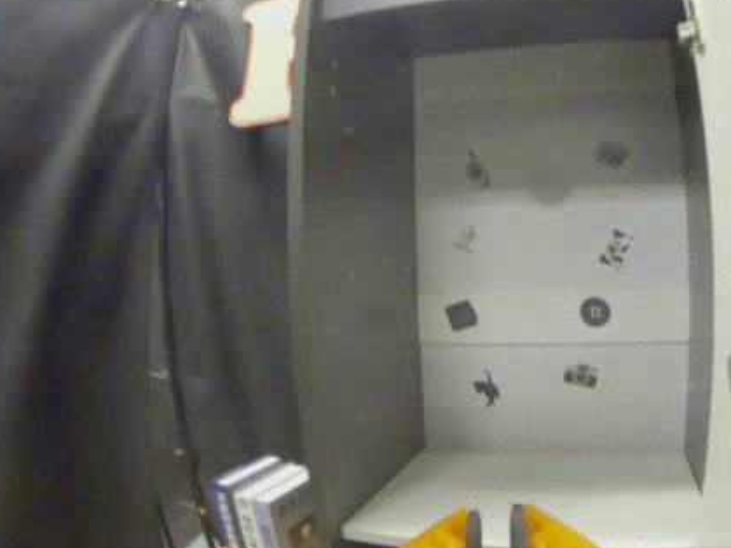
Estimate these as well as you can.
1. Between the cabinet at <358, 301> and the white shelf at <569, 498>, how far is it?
~0.318 m
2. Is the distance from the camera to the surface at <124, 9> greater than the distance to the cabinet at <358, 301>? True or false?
true
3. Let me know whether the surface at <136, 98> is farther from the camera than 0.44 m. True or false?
true
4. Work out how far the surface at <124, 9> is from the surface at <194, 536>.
~1.172 m
